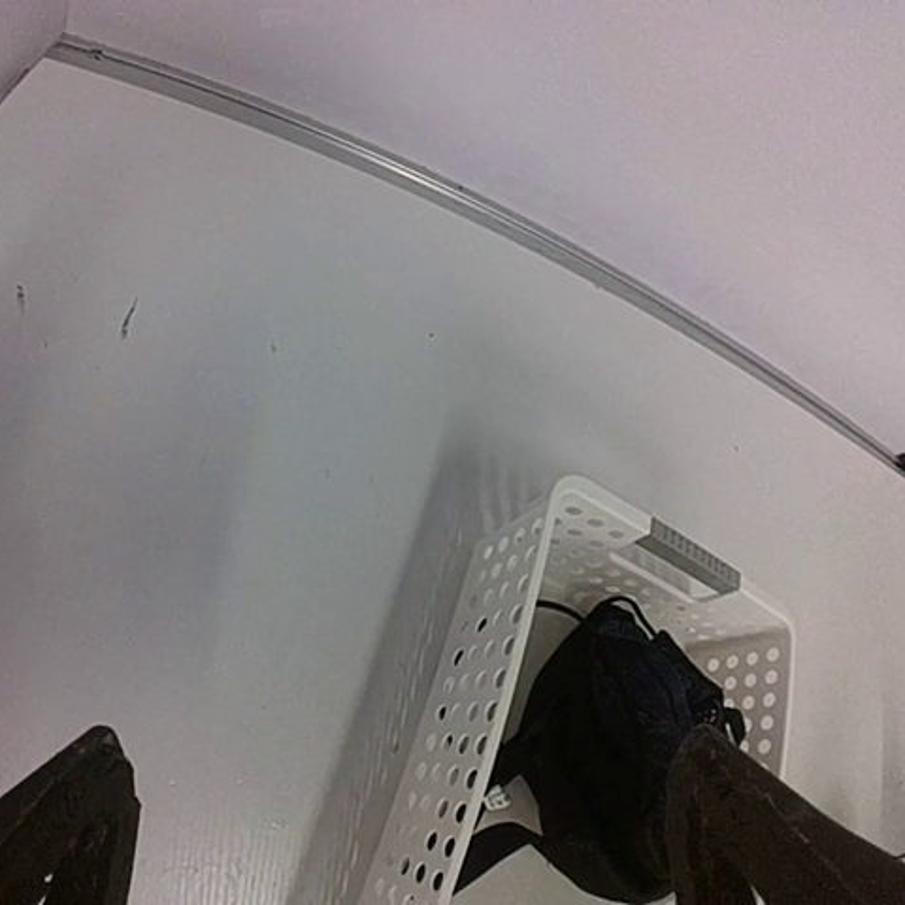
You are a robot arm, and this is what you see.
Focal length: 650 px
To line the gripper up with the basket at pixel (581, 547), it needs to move 9.3 centimetres to the right.
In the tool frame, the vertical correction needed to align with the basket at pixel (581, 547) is 10.5 centimetres down.
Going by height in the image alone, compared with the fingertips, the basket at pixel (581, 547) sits higher.
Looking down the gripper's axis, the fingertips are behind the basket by 21.4 centimetres.
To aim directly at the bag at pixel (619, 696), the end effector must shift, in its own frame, down.
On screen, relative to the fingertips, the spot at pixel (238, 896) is lower.
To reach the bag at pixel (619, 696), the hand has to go right.
